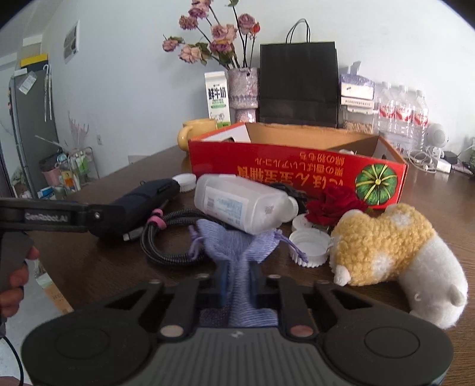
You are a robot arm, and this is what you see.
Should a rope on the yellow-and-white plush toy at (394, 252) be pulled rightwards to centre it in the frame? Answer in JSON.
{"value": "no"}
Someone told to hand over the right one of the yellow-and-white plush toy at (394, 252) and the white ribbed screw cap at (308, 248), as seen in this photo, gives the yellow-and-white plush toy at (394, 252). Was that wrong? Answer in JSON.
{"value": "no"}
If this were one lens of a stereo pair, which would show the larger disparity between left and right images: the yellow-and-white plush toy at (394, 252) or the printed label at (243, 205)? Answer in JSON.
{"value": "the yellow-and-white plush toy"}
